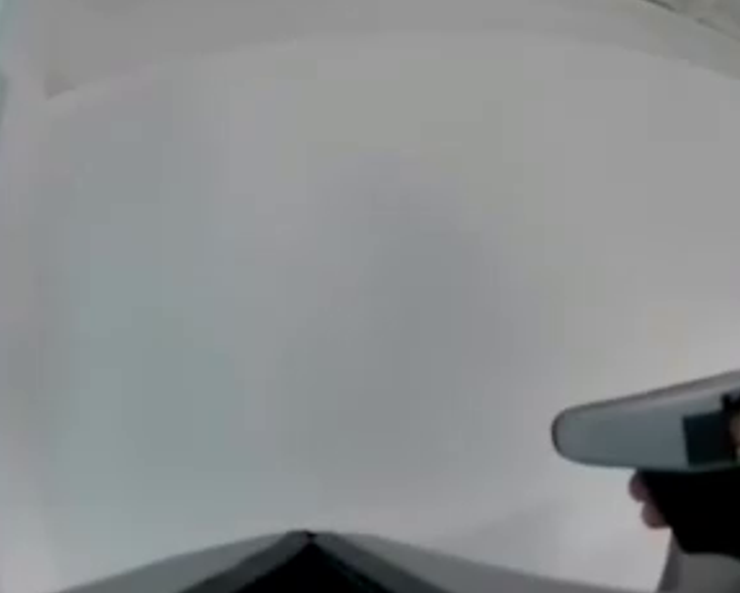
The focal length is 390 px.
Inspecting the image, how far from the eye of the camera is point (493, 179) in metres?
1.248

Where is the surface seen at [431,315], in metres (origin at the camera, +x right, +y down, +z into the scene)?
(0.172, 0.052, 1.085)

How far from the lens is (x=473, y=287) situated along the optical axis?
1130 mm

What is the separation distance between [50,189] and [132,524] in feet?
3.575

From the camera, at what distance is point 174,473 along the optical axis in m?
0.850

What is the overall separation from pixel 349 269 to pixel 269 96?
66.1 centimetres

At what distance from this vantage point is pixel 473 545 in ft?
3.073

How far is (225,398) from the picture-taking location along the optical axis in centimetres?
92.8

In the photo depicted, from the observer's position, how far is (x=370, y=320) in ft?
3.444

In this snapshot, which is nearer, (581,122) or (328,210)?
(328,210)

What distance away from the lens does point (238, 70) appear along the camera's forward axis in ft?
3.997

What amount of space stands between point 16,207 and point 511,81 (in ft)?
5.774

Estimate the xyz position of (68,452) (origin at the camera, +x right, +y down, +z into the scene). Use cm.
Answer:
(-81.4, 42.2, 80.4)

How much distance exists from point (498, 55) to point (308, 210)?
3.398 feet

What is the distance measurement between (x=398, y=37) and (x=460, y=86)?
309 mm

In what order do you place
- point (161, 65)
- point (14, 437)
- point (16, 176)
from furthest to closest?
point (161, 65)
point (16, 176)
point (14, 437)

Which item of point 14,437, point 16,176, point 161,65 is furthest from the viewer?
point 161,65

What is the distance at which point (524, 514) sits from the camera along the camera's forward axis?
3.225ft

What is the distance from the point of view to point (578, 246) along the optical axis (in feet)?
4.067

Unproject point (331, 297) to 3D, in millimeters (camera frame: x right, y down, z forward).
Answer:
(-103, 2, 1049)

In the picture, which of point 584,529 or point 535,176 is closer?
point 584,529

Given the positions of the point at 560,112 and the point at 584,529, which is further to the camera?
the point at 560,112

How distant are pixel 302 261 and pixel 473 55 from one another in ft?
3.519
